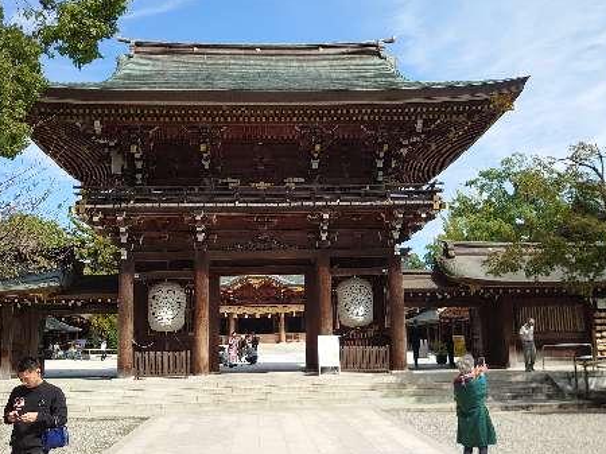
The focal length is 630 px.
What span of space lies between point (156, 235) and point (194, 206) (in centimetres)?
215

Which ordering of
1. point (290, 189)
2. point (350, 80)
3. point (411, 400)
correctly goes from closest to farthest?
point (411, 400) → point (290, 189) → point (350, 80)

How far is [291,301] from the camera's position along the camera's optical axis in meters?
47.8

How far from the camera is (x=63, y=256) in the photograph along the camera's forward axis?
21.4 m

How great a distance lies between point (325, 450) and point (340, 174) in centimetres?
1147

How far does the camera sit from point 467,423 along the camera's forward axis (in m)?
7.60

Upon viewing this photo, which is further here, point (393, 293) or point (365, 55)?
point (365, 55)

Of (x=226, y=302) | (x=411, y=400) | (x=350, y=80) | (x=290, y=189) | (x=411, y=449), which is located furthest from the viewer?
(x=226, y=302)

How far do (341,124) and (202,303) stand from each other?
6706mm

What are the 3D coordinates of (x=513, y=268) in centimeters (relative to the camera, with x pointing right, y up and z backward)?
(589, -117, -1759)

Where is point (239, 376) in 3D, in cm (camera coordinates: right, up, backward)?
(-183, -428, -1789)

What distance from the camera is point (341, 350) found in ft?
62.0

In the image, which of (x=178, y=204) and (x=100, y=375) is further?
(x=100, y=375)

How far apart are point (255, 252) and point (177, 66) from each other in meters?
8.37

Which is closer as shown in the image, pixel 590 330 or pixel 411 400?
pixel 411 400

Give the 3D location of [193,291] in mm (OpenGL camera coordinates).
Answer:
(-3440, -2024, -19590)

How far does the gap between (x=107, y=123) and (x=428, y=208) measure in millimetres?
9651

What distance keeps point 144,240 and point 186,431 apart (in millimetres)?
8492

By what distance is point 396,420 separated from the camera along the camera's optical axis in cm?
1310

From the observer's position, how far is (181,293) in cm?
1912

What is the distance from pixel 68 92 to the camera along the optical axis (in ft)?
55.7

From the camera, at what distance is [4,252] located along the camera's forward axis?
11757 mm

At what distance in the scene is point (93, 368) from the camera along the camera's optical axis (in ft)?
103
